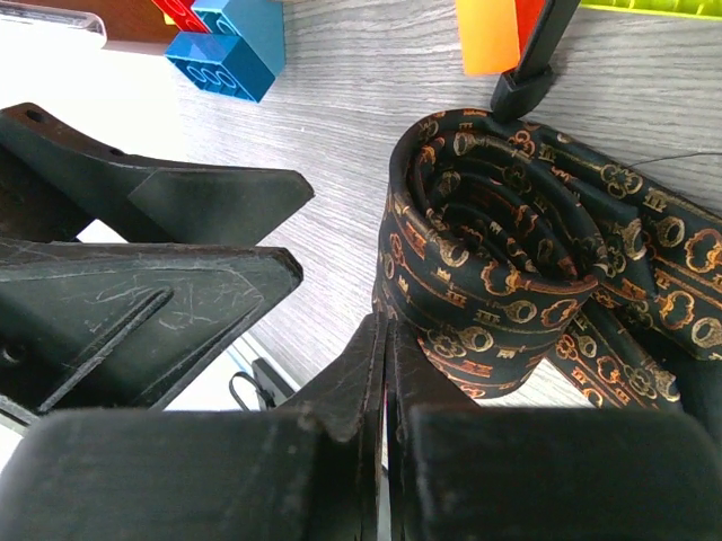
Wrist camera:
<question>The spot at pixel <494, 366> — depth?
[A] 225 millimetres
[B] 140 millimetres</question>
<answer>B</answer>
<question>The spot at pixel <269, 287> — depth?
[A] 526 millimetres
[B] 342 millimetres
[C] 144 millimetres
[D] 222 millimetres</question>
<answer>C</answer>
<question>The spot at pixel <71, 374> — depth?
[A] 146 millimetres
[B] 81 millimetres
[C] 260 millimetres</question>
<answer>A</answer>
<question>The spot at pixel <109, 161> — depth?
[A] 40 millimetres
[B] 196 millimetres
[C] 68 millimetres
[D] 116 millimetres</question>
<answer>B</answer>
<question>The spot at pixel <360, 136> — depth?
[A] 938 millimetres
[B] 482 millimetres
[C] 248 millimetres
[D] 1825 millimetres</question>
<answer>C</answer>
